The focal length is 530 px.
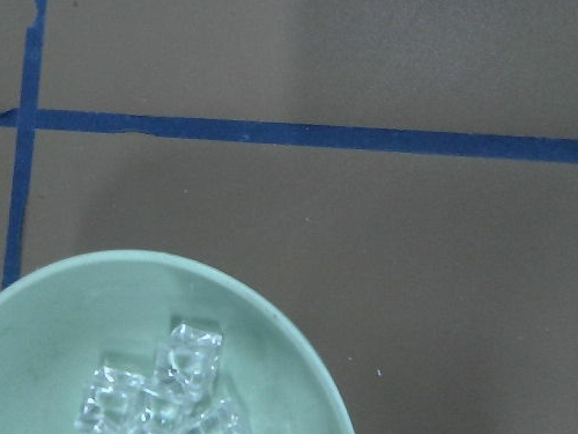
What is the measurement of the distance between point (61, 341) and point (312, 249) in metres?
0.107

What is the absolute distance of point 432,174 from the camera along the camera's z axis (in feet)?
0.755

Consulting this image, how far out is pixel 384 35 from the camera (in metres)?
0.233

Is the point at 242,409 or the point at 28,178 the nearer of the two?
the point at 242,409

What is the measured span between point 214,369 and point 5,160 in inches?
6.09

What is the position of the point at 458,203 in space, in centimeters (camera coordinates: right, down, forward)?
(7.3, -0.6, 22.8)

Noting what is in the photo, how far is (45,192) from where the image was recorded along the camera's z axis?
0.875ft

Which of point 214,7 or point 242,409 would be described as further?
point 214,7

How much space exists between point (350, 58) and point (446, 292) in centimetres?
11.1

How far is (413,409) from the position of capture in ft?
0.765

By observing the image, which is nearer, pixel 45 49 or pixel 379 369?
pixel 379 369

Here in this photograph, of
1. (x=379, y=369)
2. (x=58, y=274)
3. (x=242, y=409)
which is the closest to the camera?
(x=58, y=274)

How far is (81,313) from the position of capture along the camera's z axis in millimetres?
200

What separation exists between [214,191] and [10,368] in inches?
4.18

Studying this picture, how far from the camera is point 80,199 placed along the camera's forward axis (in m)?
0.263

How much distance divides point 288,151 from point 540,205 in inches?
4.38

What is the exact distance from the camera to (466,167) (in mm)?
227

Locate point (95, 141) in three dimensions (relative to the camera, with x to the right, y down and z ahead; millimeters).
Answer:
(-93, -36, 261)

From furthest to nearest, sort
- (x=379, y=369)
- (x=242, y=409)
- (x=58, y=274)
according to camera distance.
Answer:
(x=379, y=369) → (x=242, y=409) → (x=58, y=274)

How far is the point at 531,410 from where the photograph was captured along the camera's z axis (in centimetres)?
22.4

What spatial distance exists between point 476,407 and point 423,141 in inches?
4.58

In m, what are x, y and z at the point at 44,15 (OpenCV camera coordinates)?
(-0.121, -0.100, 0.266)

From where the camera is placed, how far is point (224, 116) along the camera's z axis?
248mm
